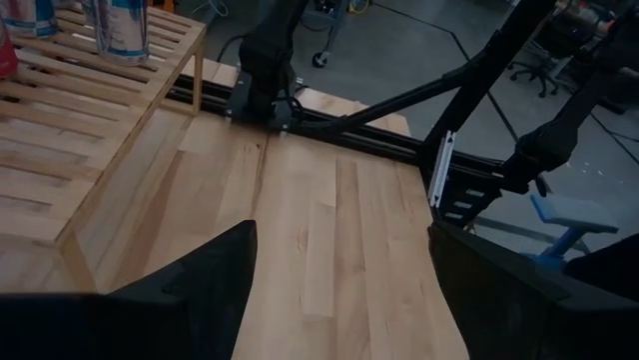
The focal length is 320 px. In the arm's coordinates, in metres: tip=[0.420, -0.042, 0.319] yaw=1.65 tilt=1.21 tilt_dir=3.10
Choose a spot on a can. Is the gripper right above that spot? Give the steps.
Can: at (121, 14)
Where the gripper would land: below the picture
Gap right in the picture ~ -0.212 m
Gap up in the picture ~ 0.304 m
Picture right, in the arm's axes = (cos(yaw), sin(yaw)) = (cos(1.65), sin(1.65)) = (-0.079, 0.997)
Picture up, in the arm's axes = (-sin(yaw), cos(yaw)) = (-0.997, -0.079)
Move = gap right * picture right + gap up * picture up = -0.212 * (-0.079, 0.997) + 0.304 * (-0.997, -0.079) = (-0.286, -0.235) m
New position = tip + move = (0.420, -0.042) + (-0.286, -0.235) = (0.134, -0.277) m
Length of the move = sqrt((-0.286)**2 + (-0.235)**2) = 0.370 m
Lined up (within 0.02 m)? 0.370 >= 0.02, so no
